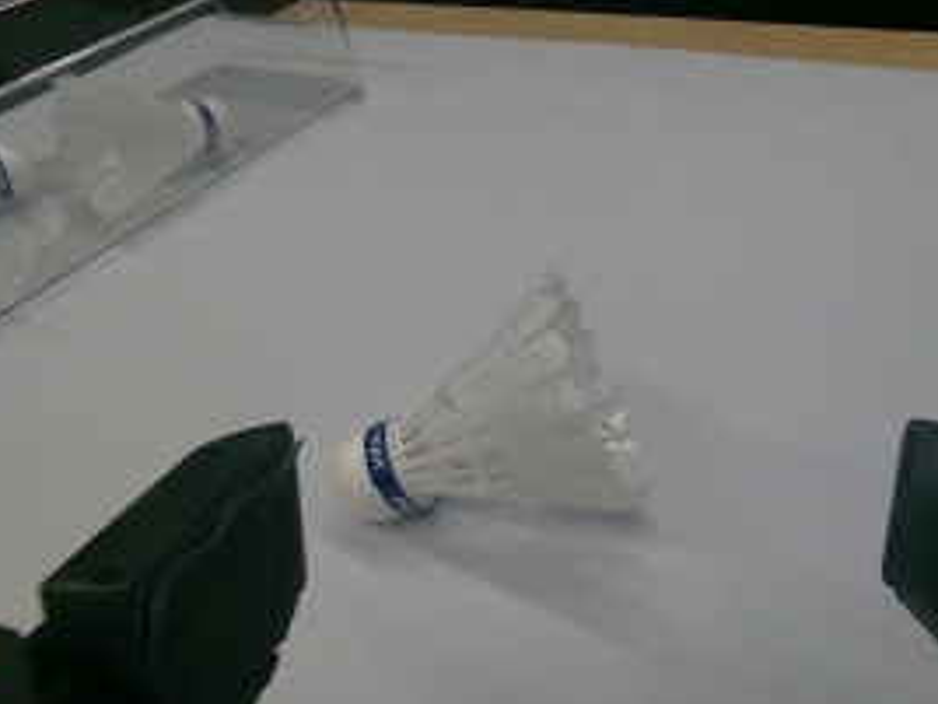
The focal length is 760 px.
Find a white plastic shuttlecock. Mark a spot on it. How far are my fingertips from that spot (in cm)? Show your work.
Where the fingertips would meet: pixel (590, 457), depth: about 11.2 cm
White plastic shuttlecock: pixel (131, 138), depth: about 35.5 cm
Ahead = object depth - fingertip depth = 35.5 - 11.2 = 24.3 cm
Right of the fingertips: about -19.6 cm
Down from the fingertips: about -13.5 cm
Total distance = sqrt(ahead^2 + right^2 + down^2) = sqrt(24.3^2 + (-19.6)^2 + (-13.5)^2) = 34.0 cm
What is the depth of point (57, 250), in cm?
35.4
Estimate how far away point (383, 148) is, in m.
0.382
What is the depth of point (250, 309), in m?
0.296
